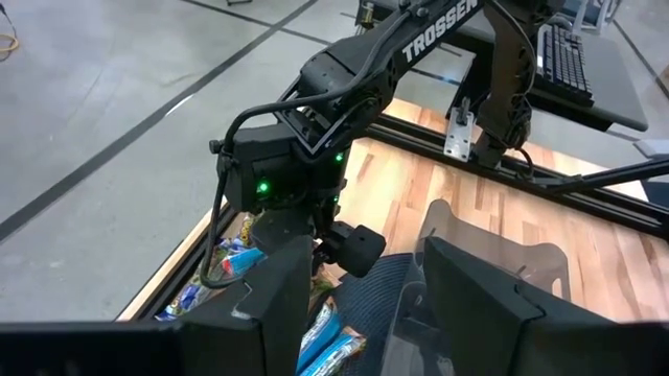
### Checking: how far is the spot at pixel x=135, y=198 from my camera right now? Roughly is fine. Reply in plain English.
From the viewpoint of this photo, the spot at pixel x=135, y=198 is 1.5 meters away.

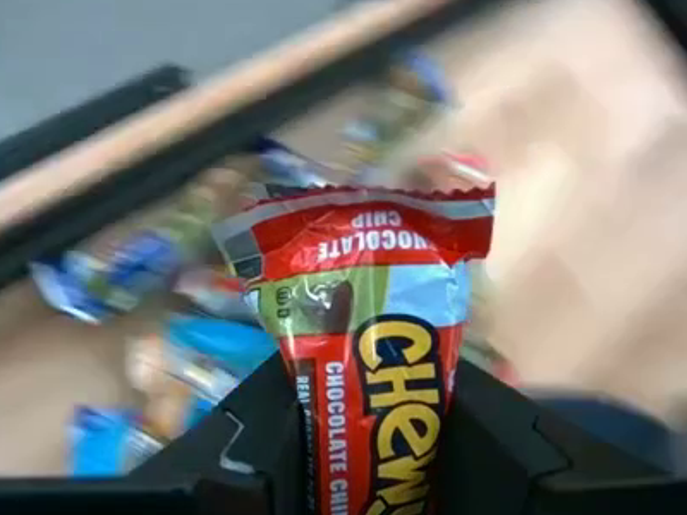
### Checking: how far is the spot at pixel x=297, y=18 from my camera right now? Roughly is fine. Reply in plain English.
From the viewpoint of this photo, the spot at pixel x=297, y=18 is 1.4 meters away.

